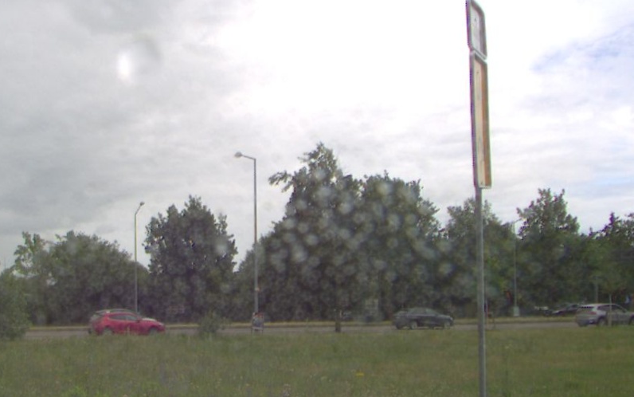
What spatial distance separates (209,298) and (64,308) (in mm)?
14091

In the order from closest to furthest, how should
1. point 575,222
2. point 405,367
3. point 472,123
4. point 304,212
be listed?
point 472,123
point 405,367
point 304,212
point 575,222

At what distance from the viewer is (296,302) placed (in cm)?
7331

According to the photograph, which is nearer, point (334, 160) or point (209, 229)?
point (334, 160)

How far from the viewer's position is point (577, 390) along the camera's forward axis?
14.8 meters

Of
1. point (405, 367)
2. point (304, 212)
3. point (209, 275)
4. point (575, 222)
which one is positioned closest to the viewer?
point (405, 367)

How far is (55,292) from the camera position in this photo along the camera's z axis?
71.9m

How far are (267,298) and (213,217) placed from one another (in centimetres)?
1505

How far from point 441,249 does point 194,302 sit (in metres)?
22.9

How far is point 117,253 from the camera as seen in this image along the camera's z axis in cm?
6514

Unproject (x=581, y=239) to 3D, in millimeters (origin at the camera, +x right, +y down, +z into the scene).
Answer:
(25041, 4194, 82980)

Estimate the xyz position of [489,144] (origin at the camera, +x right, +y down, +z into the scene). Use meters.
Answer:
(1.26, -0.37, 6.41)

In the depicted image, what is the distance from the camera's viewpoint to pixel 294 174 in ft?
155

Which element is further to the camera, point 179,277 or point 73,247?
point 179,277

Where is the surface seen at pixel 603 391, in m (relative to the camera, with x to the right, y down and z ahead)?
(4.84, 3.23, 14.45)

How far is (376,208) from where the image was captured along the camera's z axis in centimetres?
4838

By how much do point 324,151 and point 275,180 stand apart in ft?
10.6

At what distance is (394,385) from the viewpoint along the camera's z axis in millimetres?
14809

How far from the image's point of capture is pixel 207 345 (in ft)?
88.4

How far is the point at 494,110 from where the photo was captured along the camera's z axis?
248 inches

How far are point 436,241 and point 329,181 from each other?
30.6m

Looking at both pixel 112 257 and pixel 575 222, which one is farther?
pixel 575 222

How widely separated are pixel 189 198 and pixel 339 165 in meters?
25.0
